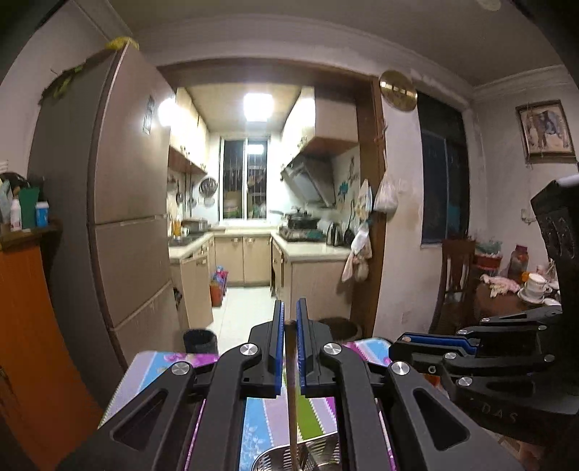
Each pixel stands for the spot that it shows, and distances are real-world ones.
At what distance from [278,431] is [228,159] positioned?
3530 millimetres

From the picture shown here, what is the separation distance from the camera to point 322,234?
7.119 feet

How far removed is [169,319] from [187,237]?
161.9 centimetres

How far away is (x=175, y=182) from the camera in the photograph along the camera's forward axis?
259.5 cm

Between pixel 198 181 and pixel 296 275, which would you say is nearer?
pixel 296 275

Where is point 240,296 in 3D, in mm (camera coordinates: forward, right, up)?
(2797, -628, -639)

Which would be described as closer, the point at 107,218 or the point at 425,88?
the point at 107,218

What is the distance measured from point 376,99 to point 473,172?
4.290ft

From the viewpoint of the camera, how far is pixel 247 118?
261.0 centimetres

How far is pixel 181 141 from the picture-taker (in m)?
1.729

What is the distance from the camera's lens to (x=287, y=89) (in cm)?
183.9

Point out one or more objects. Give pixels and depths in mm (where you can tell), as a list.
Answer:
- striped tablecloth (253, 428): 328 mm
- steel holder (318, 458)
- brown chopstick (290, 391)

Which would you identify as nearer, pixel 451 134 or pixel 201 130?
pixel 451 134

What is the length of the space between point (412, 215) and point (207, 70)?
5.683 feet

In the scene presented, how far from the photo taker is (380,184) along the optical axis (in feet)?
4.263

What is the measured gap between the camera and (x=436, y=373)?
0.285 ft

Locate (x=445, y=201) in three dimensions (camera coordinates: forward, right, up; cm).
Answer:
(154.5, 135.3, 39.2)

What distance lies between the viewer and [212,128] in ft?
9.407
